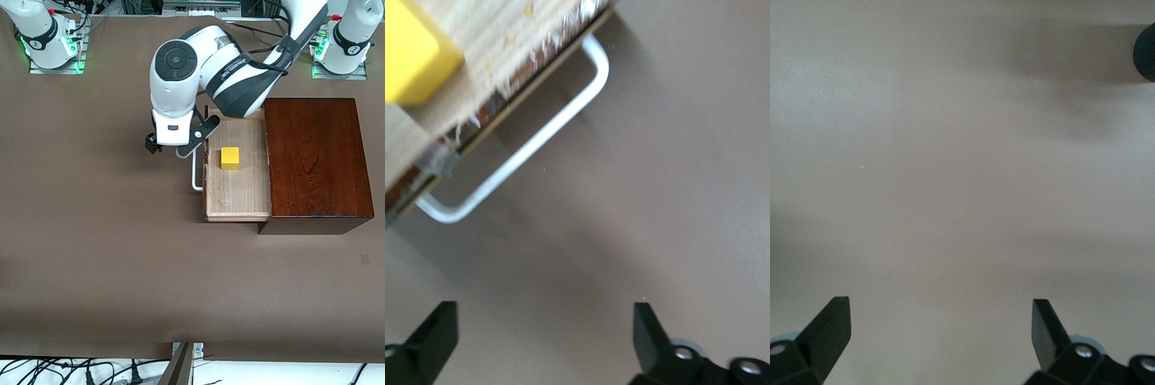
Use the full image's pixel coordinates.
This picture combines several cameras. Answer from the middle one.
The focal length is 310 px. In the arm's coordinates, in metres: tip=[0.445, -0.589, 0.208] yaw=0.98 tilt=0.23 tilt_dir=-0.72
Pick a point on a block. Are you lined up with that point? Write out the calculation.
Block: pixel (386, 47)
Going straight down, the gripper lands at: (562, 193)
Error right in the image ~ -0.092 m
Error up in the image ~ 0.138 m
Image right, in the arm's axes = (cos(yaw), sin(yaw)) = (cos(0.98), sin(0.98)) = (0.557, 0.830)
Image up, in the arm's axes = (-sin(yaw), cos(yaw)) = (-0.830, 0.557)
Move = error right * image right + error up * image up = -0.092 * (0.557, 0.830) + 0.138 * (-0.830, 0.557) = (-0.166, 0.001) m
Goal = tip + move = (0.445, -0.589) + (-0.166, 0.001) = (0.279, -0.588) m
Length of the move = sqrt((-0.166)**2 + 0.001**2) = 0.166 m
Lined up (within 0.02 m)? 0.166 >= 0.02, so no
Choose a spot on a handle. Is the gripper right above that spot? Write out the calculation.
Handle: pixel (527, 150)
Going straight down, the gripper lands at: (562, 193)
Error right in the image ~ -0.020 m
Error up in the image ~ 0.071 m
Image right, in the arm's axes = (cos(yaw), sin(yaw)) = (cos(0.98), sin(0.98)) = (0.557, 0.830)
Image up, in the arm's axes = (-sin(yaw), cos(yaw)) = (-0.830, 0.557)
Move = error right * image right + error up * image up = -0.020 * (0.557, 0.830) + 0.071 * (-0.830, 0.557) = (-0.070, 0.023) m
Goal = tip + move = (0.445, -0.589) + (-0.070, 0.023) = (0.375, -0.566) m
Length of the move = sqrt((-0.070)**2 + 0.023**2) = 0.074 m
Lined up (within 0.02 m)? 0.074 >= 0.02, so no
